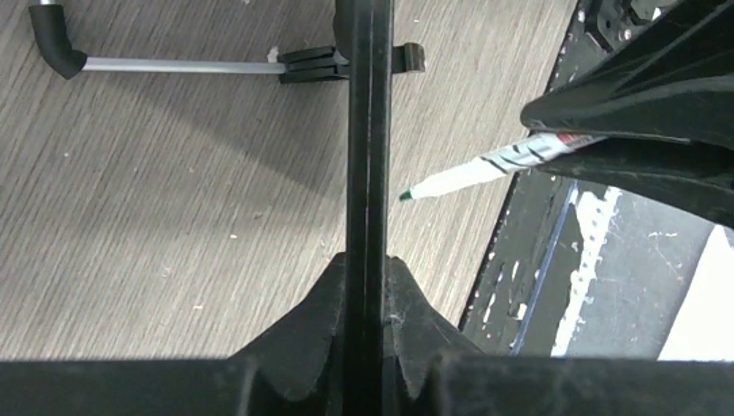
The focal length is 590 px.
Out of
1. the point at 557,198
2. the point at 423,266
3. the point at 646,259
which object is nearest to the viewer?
the point at 423,266

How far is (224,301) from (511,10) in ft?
0.817

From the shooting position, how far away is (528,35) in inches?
15.01

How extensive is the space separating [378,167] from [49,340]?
0.644ft

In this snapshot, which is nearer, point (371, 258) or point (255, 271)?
point (371, 258)

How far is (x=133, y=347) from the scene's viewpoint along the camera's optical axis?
24.5 centimetres

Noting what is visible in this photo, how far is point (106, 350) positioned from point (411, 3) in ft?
0.740

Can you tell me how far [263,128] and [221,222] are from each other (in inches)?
1.86

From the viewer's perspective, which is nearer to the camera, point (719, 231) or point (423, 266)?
point (423, 266)

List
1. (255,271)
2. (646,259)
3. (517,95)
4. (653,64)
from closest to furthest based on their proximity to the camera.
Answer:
(653,64)
(255,271)
(517,95)
(646,259)

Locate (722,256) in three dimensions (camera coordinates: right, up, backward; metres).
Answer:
(0.400, -0.055, -0.650)

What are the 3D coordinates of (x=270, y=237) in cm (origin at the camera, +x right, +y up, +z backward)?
(-4.6, -1.4, -27.9)

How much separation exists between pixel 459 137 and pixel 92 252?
21.3 centimetres

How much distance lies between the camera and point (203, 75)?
24.8 centimetres

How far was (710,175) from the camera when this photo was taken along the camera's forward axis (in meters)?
0.166

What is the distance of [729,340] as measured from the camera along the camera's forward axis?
0.700 meters

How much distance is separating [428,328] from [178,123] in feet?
0.597

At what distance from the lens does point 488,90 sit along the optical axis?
0.363 meters

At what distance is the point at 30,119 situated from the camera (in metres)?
0.210

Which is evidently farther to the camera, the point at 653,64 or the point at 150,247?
the point at 150,247

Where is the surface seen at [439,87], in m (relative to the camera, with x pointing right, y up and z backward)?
(0.042, 0.070, -0.337)

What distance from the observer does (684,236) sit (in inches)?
22.68

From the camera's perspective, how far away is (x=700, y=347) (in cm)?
64.4
